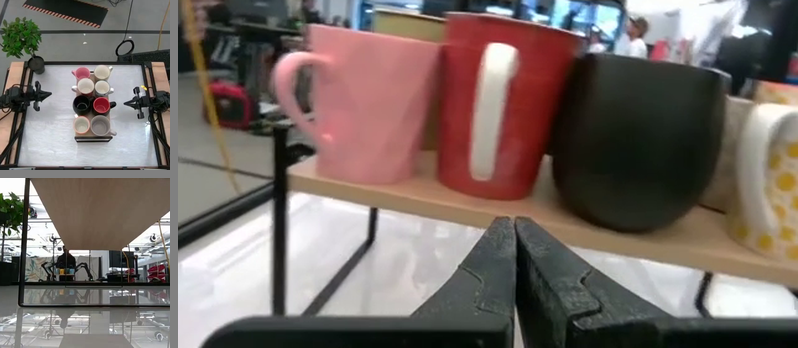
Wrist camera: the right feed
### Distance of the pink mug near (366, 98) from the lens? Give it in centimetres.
Its depth is about 25.8 centimetres.

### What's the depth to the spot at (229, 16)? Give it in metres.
Close to 3.787 metres.

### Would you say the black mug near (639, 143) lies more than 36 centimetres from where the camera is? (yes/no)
no

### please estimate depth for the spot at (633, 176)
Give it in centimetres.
Around 24.4 centimetres.

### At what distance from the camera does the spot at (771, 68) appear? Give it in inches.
Around 26.6 inches.

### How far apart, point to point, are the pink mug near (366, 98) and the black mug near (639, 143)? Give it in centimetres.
About 17.2 centimetres apart.

